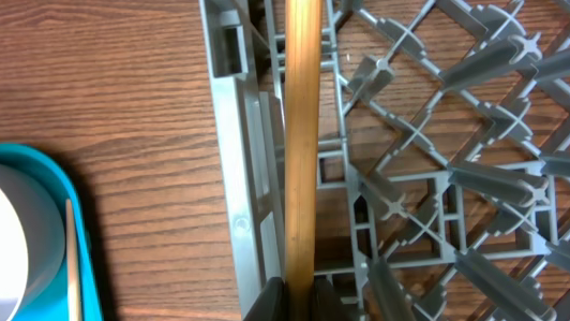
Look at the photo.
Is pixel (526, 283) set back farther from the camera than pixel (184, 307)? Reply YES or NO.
NO.
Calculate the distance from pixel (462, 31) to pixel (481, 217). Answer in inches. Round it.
5
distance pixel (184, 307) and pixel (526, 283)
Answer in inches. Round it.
9
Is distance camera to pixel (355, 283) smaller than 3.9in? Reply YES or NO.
NO.
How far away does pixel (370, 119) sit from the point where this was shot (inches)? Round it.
9
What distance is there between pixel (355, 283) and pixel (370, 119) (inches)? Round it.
4
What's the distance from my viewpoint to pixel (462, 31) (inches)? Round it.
8
